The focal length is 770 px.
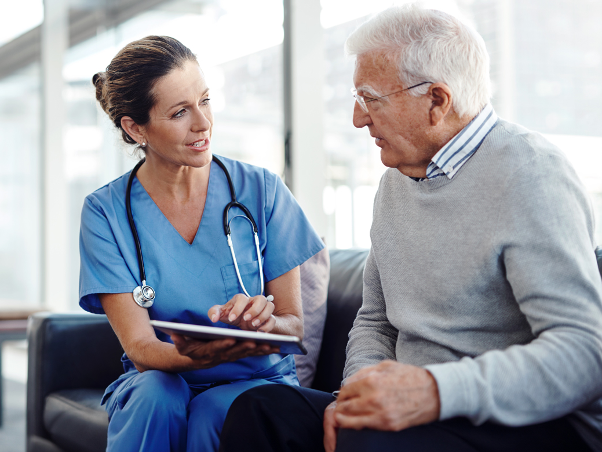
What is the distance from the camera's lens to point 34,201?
5.78m

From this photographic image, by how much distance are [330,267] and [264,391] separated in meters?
0.90

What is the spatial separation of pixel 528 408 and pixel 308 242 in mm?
752

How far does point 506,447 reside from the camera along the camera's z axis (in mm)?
1112

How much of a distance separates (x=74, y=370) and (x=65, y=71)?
3.03 meters

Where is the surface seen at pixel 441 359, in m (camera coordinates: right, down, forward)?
(0.23, 0.22, 1.28)

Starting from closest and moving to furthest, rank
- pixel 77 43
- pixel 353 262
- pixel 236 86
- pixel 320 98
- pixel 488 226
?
pixel 488 226, pixel 353 262, pixel 320 98, pixel 236 86, pixel 77 43

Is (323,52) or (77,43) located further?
(77,43)

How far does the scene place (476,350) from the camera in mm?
1235

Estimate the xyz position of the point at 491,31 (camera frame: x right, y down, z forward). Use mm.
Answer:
(632, -646, 2559)

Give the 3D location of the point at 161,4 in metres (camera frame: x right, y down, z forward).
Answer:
(-0.80, -1.27, 4.37)

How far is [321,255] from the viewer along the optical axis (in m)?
2.00

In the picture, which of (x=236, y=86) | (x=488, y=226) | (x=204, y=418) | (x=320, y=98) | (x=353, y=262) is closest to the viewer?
(x=488, y=226)

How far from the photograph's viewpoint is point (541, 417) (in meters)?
1.08

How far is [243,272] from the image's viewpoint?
166 cm

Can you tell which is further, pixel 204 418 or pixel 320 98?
pixel 320 98

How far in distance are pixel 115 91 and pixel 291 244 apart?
52 cm

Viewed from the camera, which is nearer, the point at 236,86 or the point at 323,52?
the point at 323,52

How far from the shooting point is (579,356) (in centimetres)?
106

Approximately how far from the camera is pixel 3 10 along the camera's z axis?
592 cm

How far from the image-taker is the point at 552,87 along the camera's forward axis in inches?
94.3

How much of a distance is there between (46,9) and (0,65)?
1789 mm

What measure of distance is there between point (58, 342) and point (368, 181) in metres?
1.48
